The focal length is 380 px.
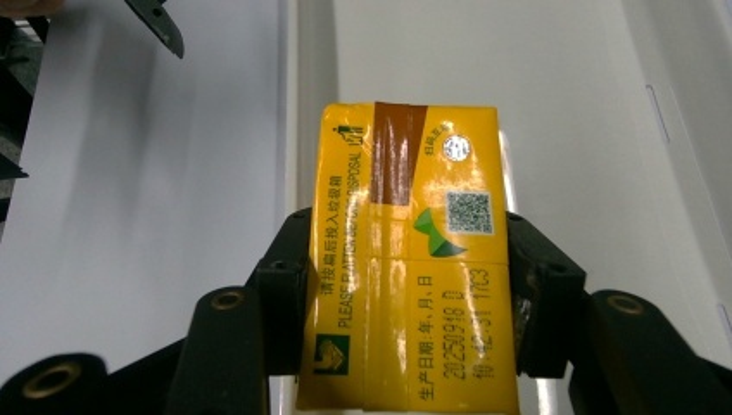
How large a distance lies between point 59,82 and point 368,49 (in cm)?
19.3

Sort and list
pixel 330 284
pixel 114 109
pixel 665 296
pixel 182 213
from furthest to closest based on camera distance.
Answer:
pixel 114 109 → pixel 182 213 → pixel 665 296 → pixel 330 284

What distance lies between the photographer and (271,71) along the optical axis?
0.745ft

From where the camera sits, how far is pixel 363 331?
0.074 metres

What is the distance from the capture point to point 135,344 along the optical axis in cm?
18.1

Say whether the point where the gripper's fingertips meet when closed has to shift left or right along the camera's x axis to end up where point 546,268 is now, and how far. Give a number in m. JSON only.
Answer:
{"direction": "right", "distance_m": 0.025}

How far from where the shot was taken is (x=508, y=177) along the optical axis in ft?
0.639

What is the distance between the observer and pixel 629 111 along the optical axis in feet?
0.664

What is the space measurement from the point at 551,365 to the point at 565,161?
15.0 centimetres

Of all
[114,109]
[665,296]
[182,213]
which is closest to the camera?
[665,296]

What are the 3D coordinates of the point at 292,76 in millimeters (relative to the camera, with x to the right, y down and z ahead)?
(-34, -62, 177)

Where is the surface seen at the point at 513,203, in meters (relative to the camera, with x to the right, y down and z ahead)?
(0.075, -0.002, 0.190)

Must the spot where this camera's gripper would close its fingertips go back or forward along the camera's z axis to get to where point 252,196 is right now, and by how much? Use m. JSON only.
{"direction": "forward", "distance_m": 0.090}

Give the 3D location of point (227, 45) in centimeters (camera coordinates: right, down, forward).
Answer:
(-8.7, -10.2, 23.5)

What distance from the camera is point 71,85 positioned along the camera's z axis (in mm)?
230

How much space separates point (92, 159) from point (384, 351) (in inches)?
8.72

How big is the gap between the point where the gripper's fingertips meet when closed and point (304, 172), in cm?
7.2

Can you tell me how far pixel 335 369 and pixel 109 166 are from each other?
0.206 metres

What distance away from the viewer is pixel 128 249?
197 millimetres

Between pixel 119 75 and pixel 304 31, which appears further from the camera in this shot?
pixel 119 75

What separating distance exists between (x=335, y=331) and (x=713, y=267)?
0.194 m

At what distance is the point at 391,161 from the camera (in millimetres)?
84

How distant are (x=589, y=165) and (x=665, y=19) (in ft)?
0.303

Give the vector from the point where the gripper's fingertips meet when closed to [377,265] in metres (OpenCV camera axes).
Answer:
(-0.006, 0.005, -0.035)

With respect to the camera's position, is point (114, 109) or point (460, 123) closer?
point (460, 123)

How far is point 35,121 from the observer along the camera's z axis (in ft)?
0.731
